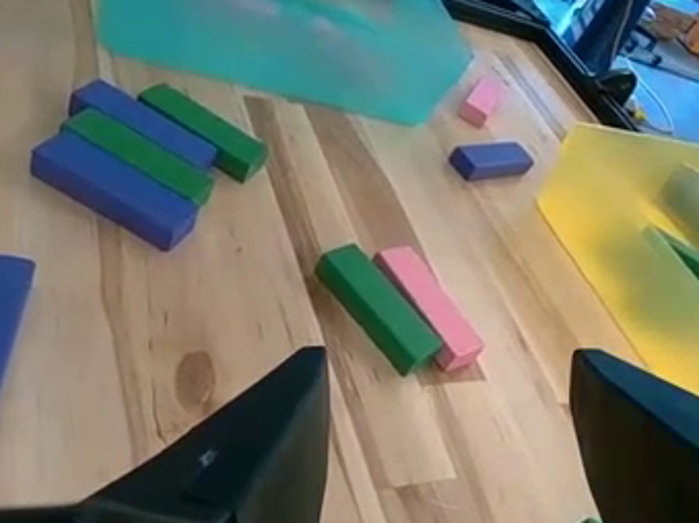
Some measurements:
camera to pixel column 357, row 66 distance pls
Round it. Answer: 47cm
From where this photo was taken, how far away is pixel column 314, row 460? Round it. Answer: 9cm
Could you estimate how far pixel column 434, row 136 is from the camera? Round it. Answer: 52cm
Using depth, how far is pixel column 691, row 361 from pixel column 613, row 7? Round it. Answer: 337cm
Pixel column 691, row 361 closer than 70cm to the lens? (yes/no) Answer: yes
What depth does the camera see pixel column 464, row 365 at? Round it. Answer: 35cm
